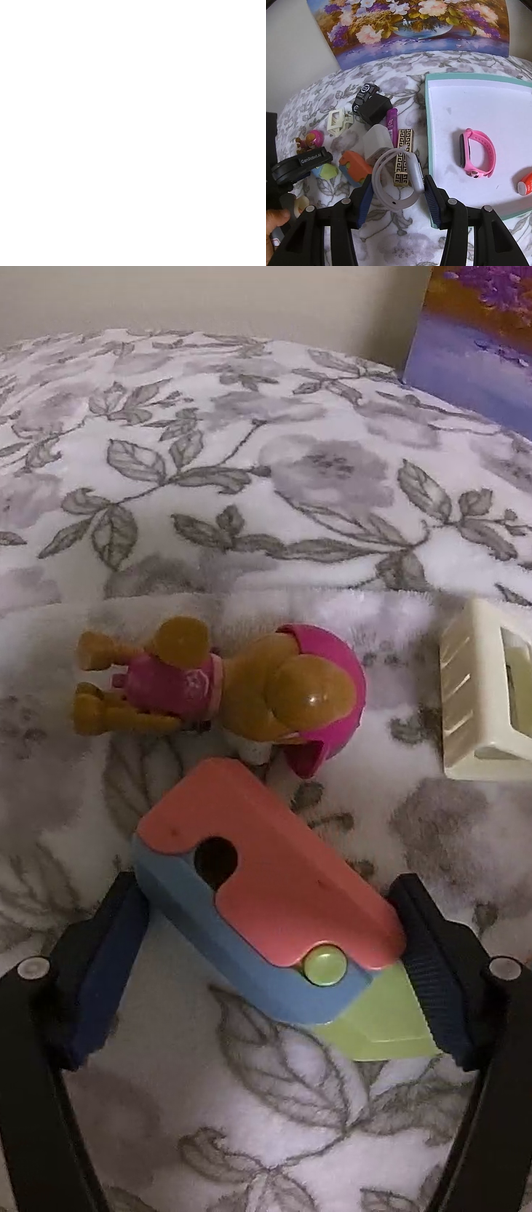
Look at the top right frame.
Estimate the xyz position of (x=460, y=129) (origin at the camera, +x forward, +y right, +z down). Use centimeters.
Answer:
(17.3, 9.2, -0.8)

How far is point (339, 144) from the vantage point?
0.736ft

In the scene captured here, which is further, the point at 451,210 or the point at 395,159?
the point at 395,159

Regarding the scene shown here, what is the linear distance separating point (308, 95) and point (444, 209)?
579 mm

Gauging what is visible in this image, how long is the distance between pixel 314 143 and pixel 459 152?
0.885 feet

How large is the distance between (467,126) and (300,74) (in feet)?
2.353

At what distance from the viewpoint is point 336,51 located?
0.338 m

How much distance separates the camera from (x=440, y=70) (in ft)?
0.831

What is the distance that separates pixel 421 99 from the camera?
0.224 meters

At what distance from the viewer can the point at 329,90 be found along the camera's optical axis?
354 mm

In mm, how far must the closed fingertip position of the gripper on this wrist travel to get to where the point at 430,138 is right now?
63

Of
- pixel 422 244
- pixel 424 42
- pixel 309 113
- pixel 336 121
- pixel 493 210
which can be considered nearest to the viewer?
pixel 493 210

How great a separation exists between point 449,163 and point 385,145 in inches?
3.47

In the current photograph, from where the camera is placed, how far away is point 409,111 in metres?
0.217

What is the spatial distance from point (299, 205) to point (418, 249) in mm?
162

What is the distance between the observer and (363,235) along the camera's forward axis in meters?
0.131

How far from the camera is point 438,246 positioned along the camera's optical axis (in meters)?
0.103

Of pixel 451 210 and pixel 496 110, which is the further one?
pixel 496 110

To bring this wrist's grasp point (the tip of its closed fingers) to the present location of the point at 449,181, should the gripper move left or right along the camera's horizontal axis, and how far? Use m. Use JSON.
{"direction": "right", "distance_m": 0.065}

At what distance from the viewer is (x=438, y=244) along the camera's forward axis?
0.105m

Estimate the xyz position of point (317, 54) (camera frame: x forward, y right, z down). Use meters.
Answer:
(0.367, -0.338, -0.344)

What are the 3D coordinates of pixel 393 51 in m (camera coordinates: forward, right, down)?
(0.337, -0.016, -0.258)

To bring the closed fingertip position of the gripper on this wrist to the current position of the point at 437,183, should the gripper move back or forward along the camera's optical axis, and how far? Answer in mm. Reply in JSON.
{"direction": "forward", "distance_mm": 20}

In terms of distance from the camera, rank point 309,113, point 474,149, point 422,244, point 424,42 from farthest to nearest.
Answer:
point 309,113
point 424,42
point 474,149
point 422,244

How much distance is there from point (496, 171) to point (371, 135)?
7.26 inches

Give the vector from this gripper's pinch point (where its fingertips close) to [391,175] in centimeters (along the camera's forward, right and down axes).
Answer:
(4.4, -1.0, 1.2)

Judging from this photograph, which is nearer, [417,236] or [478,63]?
[417,236]
